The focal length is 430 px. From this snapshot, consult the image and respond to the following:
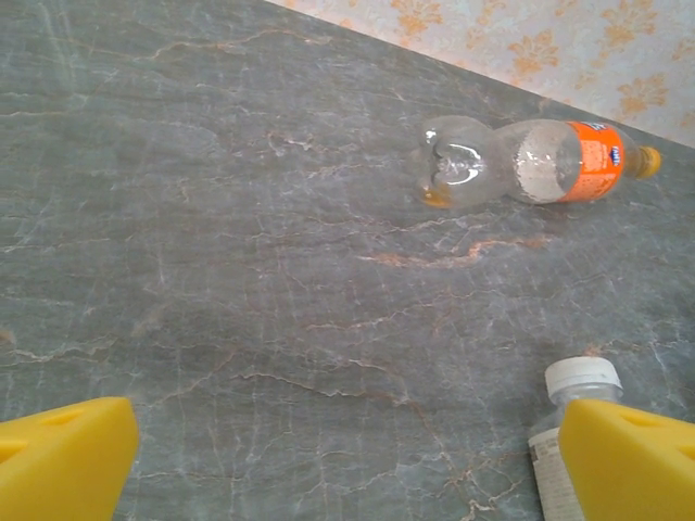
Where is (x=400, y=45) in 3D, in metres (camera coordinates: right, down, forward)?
(0.068, -0.256, 0.501)

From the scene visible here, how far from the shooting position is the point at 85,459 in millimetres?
77

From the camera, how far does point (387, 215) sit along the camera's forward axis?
1.108ft

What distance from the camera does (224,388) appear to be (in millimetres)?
234

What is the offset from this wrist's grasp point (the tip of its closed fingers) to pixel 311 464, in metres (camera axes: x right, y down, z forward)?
(-0.018, 0.072, 0.130)

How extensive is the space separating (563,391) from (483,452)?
6.0 centimetres

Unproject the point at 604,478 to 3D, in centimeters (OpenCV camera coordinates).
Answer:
(5.0, 4.1, 8.0)

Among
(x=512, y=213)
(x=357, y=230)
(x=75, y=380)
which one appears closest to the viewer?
(x=75, y=380)

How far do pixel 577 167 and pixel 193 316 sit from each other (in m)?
0.31

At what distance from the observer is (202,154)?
0.33 m

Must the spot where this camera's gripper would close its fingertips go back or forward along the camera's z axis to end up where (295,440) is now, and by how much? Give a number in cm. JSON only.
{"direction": "forward", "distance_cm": 13.5}

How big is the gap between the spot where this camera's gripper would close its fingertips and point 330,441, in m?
0.15

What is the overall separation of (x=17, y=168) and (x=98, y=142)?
5.3 centimetres

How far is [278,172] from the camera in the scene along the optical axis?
334mm

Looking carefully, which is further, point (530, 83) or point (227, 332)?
point (530, 83)

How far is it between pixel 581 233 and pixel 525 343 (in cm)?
14.7

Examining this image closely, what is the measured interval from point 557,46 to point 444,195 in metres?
0.29

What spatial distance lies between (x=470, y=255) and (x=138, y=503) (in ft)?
0.88

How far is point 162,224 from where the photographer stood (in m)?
0.28

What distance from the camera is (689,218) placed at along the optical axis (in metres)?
0.45

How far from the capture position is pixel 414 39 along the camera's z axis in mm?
496

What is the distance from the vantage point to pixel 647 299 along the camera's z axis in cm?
36.0

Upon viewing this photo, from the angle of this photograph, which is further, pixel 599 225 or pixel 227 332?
pixel 599 225

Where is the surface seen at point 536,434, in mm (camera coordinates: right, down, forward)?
(121, 107, 263)

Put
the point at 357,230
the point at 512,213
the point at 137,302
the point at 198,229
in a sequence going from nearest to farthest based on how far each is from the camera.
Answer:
the point at 137,302 → the point at 198,229 → the point at 357,230 → the point at 512,213

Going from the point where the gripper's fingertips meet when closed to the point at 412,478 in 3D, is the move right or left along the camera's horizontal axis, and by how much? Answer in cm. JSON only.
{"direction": "right", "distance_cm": 3.7}

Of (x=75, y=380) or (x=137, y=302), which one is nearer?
(x=75, y=380)
